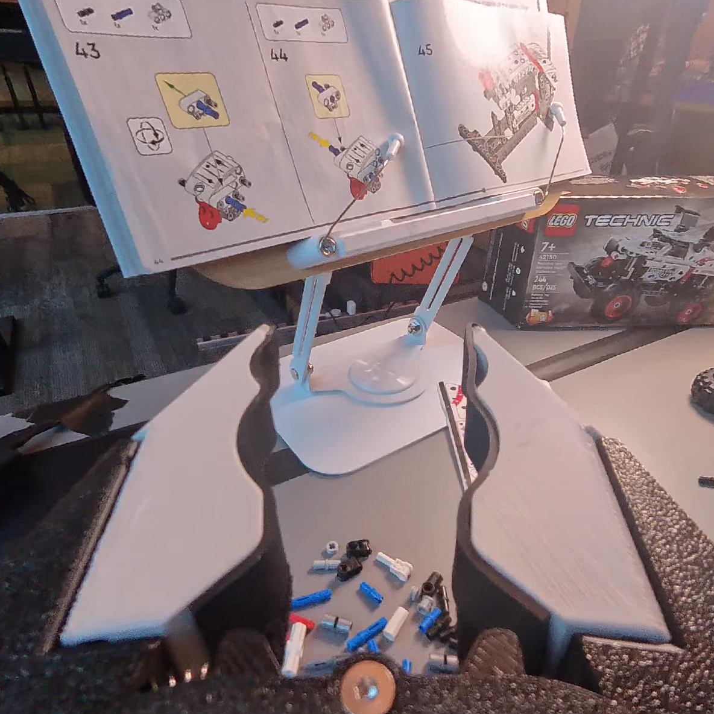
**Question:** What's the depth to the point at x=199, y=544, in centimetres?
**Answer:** 7 centimetres.

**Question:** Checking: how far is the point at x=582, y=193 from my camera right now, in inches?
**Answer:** 18 inches.

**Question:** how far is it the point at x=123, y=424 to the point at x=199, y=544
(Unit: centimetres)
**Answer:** 37 centimetres.

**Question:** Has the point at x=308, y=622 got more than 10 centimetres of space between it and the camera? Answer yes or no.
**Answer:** Yes.

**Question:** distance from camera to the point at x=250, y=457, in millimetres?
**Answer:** 92 millimetres.

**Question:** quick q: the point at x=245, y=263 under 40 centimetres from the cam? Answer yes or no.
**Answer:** Yes.

